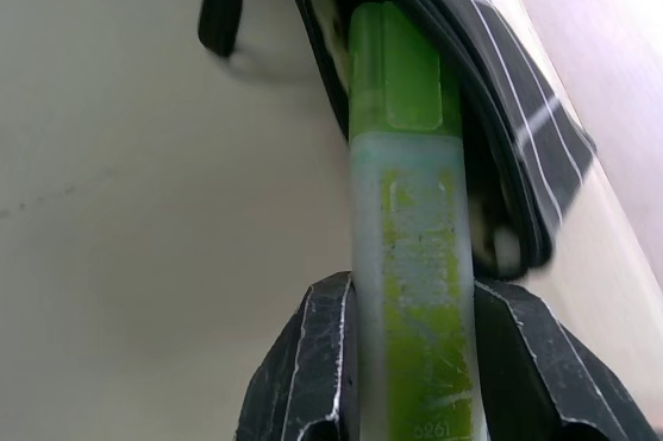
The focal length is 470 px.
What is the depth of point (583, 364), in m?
0.065
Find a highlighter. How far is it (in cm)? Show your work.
Position in the image: (411, 262)
Edge pixels: (352, 265), (471, 261)
Span in the image = sqrt((471 - 352)**2 + (265 - 261)**2) = 119 px
Actual span ~ 2.3 cm
Depth = focal length * actual span / span in the image = 470 * 2.3 / 119 = 9.1 cm
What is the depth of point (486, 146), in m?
0.103
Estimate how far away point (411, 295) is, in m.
0.087
